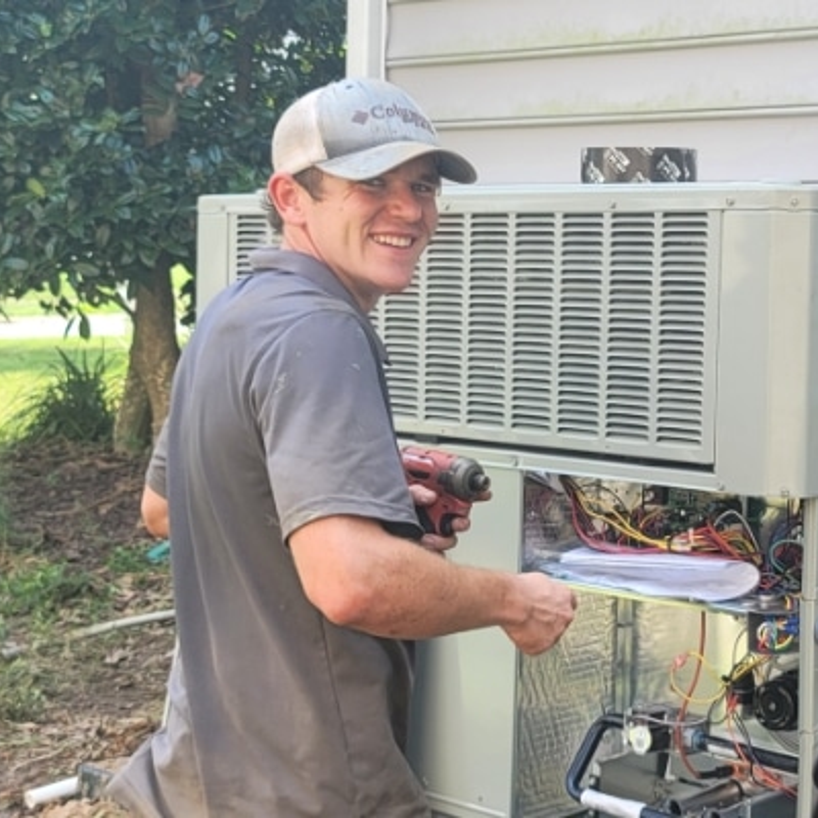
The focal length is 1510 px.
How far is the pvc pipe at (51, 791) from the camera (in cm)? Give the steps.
Edge pixels: (23, 802), (79, 784)
Actual size ~ 16.4 cm
Apparent size = sqrt((79 - 23)**2 + (802 - 784)**2) = 59 px
Distance from the camera = focal length * actual size / apparent size = 1510 * 16.4 / 59 = 419.7 cm
